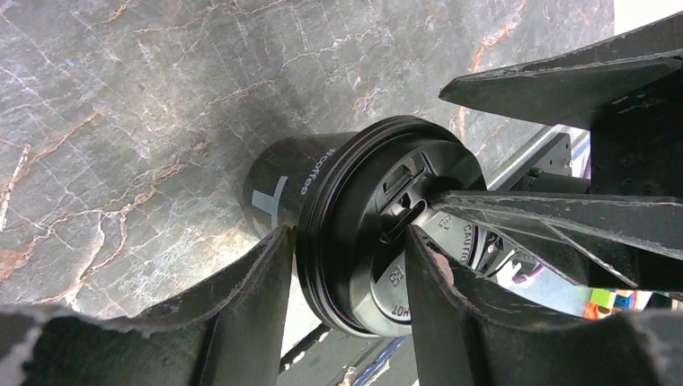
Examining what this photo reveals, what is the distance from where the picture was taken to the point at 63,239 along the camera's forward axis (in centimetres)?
16.6

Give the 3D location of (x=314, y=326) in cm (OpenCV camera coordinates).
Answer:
(-1.8, 8.9, 26.2)

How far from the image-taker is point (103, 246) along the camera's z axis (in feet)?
0.576

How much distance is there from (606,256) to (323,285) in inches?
4.09

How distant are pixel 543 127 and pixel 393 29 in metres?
0.242

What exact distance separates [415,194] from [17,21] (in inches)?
6.28

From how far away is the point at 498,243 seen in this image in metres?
0.367

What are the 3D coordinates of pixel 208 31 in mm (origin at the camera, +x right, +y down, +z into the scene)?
(-64, -77, 185)

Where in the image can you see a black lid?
[360,186]

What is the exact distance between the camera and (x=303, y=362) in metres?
0.260

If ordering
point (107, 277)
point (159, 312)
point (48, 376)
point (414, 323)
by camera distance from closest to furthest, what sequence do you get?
point (48, 376) → point (159, 312) → point (414, 323) → point (107, 277)

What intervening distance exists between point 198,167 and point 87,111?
5.1 centimetres

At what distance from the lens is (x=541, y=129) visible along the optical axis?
1.337ft

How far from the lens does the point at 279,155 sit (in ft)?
0.640

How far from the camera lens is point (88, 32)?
15.7cm

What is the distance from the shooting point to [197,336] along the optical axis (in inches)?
2.28

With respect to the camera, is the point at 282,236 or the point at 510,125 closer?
the point at 282,236

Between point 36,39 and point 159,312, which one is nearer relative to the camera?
point 159,312
